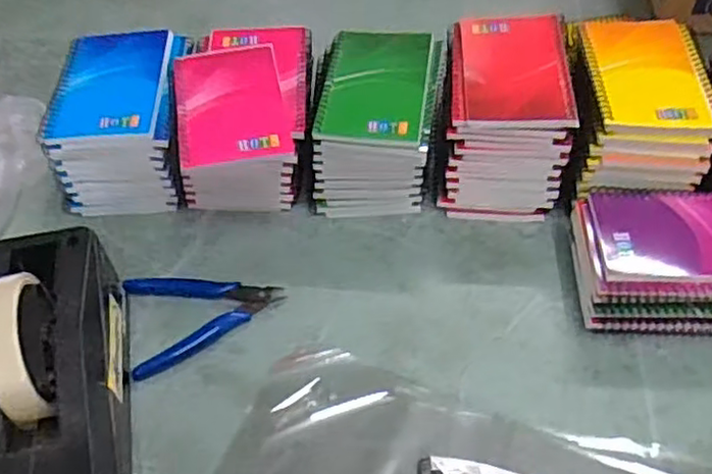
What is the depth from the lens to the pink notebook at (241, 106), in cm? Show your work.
Edge pixels: (177, 125), (290, 110)
True size across the line of sight ≈ 9.0 cm
Apparent size = √((290 − 177)² + (125 − 110)²) = 114 px
Focal length ≈ 700 px
Depth = focal length × true size ÷ apparent size = 700 × 9.0 ÷ 114 = 55.3 cm
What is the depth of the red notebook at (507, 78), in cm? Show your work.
Edge pixels: (451, 71), (569, 71)
True size across the line of sight ≈ 9.6 cm
Apparent size = 569 − 451 = 118 px
Depth = focal length × true size ÷ apparent size = 700 × 9.6 ÷ 118 = 56.9 cm
